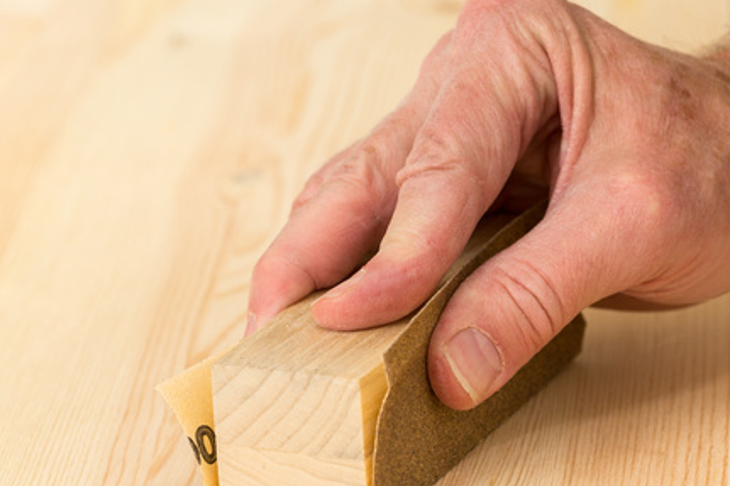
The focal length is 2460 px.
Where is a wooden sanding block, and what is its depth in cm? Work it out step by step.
Location: (342, 412)
Edge pixels: (204, 469), (580, 317)
Span in pixels = sqrt((580 - 204)**2 + (469 - 317)**2) = 406 px
Actual span ~ 10.0 cm
Distance from the camera = focal length * actual span / span in pixels = 2460 * 10.0 / 406 = 60.6 cm
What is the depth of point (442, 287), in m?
0.625
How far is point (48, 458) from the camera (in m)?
0.647
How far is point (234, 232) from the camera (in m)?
0.765
